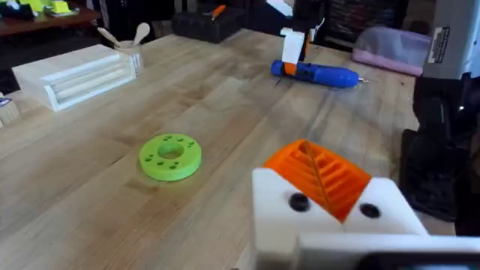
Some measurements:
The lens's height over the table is 29.0cm.
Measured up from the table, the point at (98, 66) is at 4.3cm.
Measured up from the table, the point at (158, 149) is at 1.8cm.
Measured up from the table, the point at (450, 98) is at 13.5cm.
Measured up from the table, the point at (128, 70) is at 2.2cm.
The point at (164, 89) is 0.0cm above the table.
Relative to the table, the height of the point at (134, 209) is 0.0cm.
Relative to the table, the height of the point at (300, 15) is 15.2cm.
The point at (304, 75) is 1.8cm above the table.
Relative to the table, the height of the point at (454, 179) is 1.8cm.
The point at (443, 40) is 19.5cm above the table.
